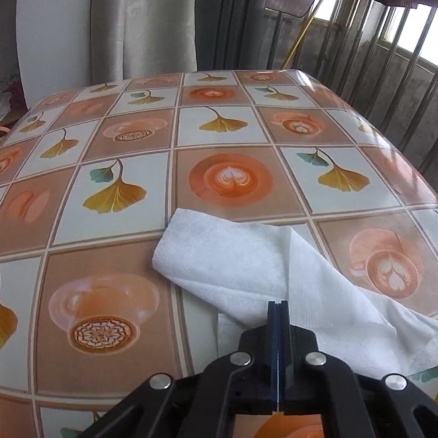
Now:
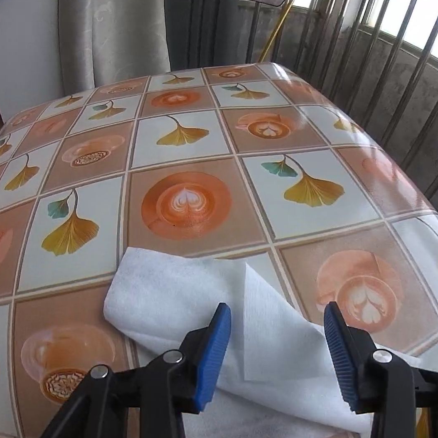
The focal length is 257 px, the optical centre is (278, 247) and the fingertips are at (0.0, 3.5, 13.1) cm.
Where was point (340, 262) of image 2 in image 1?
[368, 237]
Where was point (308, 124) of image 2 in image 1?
[336, 125]
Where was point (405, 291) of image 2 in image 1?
[425, 267]
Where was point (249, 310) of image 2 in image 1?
[294, 267]
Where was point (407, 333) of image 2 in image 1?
[428, 302]
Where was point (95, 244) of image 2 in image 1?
[142, 206]
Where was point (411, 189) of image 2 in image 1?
[427, 188]
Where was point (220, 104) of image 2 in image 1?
[255, 102]
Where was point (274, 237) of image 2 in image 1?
[311, 211]
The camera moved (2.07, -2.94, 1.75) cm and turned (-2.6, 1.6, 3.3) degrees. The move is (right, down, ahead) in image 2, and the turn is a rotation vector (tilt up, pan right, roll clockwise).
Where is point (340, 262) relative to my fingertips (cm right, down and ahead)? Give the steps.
Same point in image 1: (368, 237)
Lens distortion: small
Without the rotation = (368, 237) rotated by (2.6, -1.6, -3.3) degrees = (359, 221)
Disparity in y = 221 − 262 = -41 px
Pixels from centre = 221 − 247 = -26 px
Depth = (focal length × move down − pixels from centre × move ahead) / disparity = (257 × (-2.94) − (-26) × 1.75) / (-41) = (-755.58 − (-45.5)) / (-41) = -710.08 / (-41) = 17.3 cm
Right of the camera ≈ 4.3 cm
Down from the camera ≈ 1.1 cm
From the fingertips = (right, down, depth) − fingertips = (4.3, 1.1, 17.3) − (0.0, 3.5, 13.1) = (4.3, -2.4, 4.2) cm
Between the fingers? no
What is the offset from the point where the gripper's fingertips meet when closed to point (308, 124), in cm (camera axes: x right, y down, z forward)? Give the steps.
Same point in image 1: (336, 125)
Lens distortion: too large to triangulate
Depth by eye ≈ 26.8 cm
Right of the camera ≈ 3.5 cm
Down from the camera ≈ -14.1 cm
From the fingertips = (right, down, depth) − fingertips = (3.5, -14.1, 26.8) − (0.0, 3.5, 13.1) = (3.5, -17.6, 13.7) cm
Between the fingers? no
